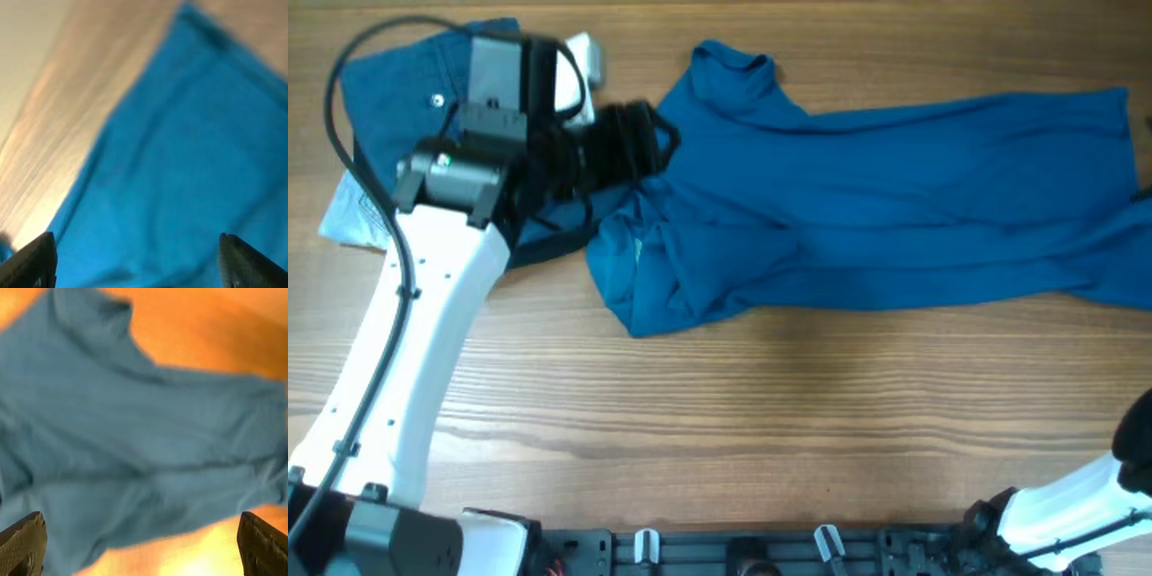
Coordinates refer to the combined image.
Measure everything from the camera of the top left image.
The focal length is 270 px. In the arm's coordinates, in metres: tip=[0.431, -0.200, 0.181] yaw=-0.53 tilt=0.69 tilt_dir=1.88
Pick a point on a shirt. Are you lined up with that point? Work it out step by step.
Shirt: at (195, 165)
Going straight down, the gripper lands at: (247, 186)
Gap right in the picture ≈ -0.052 m
Gap up in the picture ≈ 0.019 m
Picture right, in the arm's axes = (cos(yaw), sin(yaw)) = (cos(-0.53), sin(-0.53)) = (0.863, -0.506)
Picture up, in the arm's axes = (-sin(yaw), cos(yaw)) = (0.506, 0.863)
Move = gap right × picture right + gap up × picture up = -0.052 × (0.863, -0.506) + 0.019 × (0.506, 0.863) = (-0.035, 0.043) m
Target = tip + move = (0.431, -0.200) + (-0.035, 0.043) = (0.396, -0.157) m
Length of the move = √((-0.035)² + 0.043²) = 0.055 m
Lined up (within 0.02 m)? 0.055 ≥ 0.02, so no
